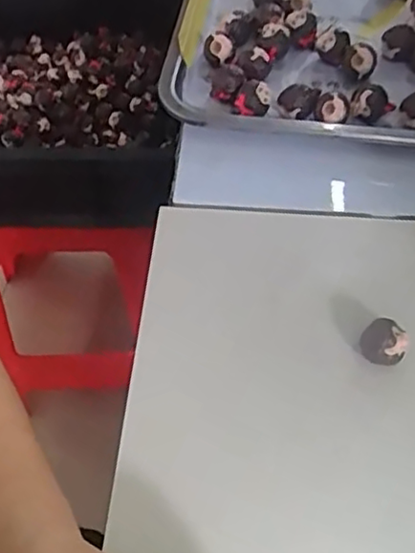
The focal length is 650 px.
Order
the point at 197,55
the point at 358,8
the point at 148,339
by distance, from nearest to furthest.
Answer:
the point at 148,339, the point at 197,55, the point at 358,8

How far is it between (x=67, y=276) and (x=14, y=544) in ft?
3.81

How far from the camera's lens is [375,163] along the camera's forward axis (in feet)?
1.54

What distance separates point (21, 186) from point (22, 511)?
560mm

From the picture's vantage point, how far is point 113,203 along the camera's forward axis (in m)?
0.76

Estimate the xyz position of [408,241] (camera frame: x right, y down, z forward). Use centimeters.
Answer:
(12.6, -2.1, 42.2)

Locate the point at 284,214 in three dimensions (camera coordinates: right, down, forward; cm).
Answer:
(4.9, -3.9, 43.2)

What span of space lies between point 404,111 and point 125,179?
33.5 centimetres

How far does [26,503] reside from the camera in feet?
0.86

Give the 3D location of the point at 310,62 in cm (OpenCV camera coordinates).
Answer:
(8.0, -16.7, 53.5)

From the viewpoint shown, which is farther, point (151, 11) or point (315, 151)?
point (151, 11)

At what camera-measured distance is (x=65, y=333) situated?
1399 millimetres

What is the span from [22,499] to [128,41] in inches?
33.81

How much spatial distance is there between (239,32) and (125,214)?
29.6cm

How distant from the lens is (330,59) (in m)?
0.53

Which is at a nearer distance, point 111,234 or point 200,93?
point 200,93

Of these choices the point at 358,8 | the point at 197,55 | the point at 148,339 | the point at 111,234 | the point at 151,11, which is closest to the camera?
the point at 148,339

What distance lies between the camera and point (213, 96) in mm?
497

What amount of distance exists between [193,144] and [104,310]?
3.110ft

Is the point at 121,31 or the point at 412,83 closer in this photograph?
the point at 412,83

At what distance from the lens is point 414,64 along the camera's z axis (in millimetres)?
519

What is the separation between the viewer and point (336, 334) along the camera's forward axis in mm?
377

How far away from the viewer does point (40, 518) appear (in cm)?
25.4
